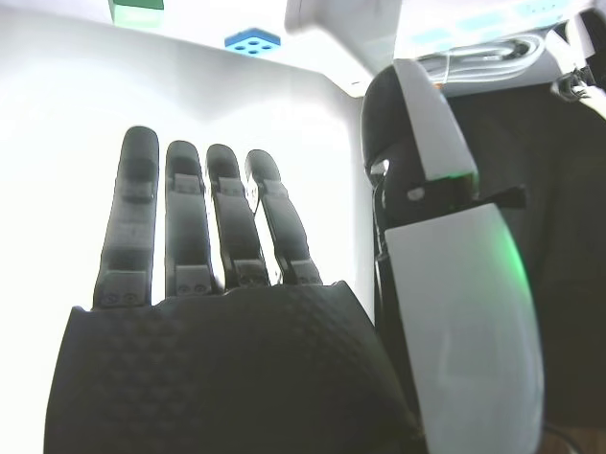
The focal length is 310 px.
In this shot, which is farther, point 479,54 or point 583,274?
point 583,274

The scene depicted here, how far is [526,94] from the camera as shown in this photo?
0.67 meters

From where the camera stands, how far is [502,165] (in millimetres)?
731

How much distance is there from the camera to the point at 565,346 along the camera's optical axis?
77.0 cm

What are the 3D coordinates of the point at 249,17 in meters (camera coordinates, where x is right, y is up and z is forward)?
(-0.052, 0.205, 0.302)

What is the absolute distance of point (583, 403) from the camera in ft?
2.54

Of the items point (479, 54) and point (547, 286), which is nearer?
point (479, 54)

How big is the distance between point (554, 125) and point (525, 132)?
5.7 cm

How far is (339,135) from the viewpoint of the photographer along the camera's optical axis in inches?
23.36

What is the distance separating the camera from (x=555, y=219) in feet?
2.34

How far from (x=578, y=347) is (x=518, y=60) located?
2.701 ft

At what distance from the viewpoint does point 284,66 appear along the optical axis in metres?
0.49

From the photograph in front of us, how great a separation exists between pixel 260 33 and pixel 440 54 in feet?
0.65

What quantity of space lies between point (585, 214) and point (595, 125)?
19.7 centimetres

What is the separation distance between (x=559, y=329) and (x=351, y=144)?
2.465 feet

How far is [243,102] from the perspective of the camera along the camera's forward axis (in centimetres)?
45.8

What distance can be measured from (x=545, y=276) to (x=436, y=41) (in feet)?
2.50

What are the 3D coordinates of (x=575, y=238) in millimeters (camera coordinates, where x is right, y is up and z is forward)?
(658, -25, 701)

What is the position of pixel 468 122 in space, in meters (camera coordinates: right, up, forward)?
(0.399, 0.254, 0.736)

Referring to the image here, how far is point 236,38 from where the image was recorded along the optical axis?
341 mm

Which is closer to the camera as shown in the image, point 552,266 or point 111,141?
point 111,141
